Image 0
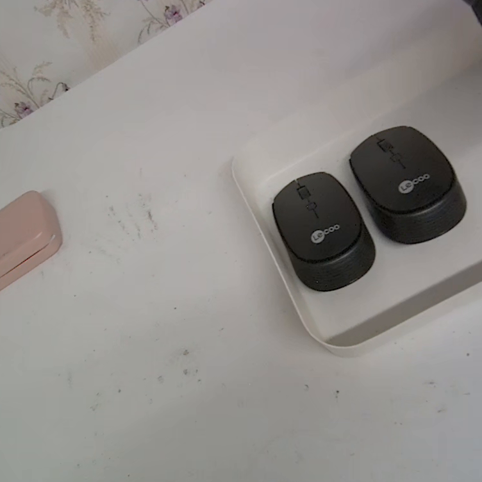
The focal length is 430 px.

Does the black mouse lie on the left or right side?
Right.
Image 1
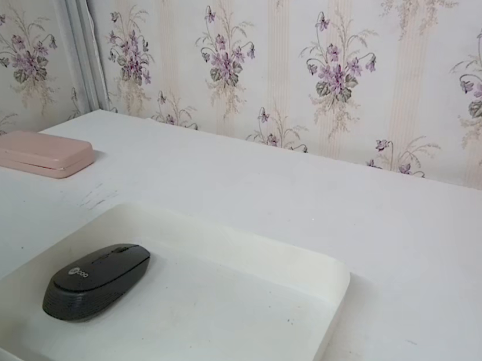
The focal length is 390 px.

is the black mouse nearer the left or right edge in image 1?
Left.
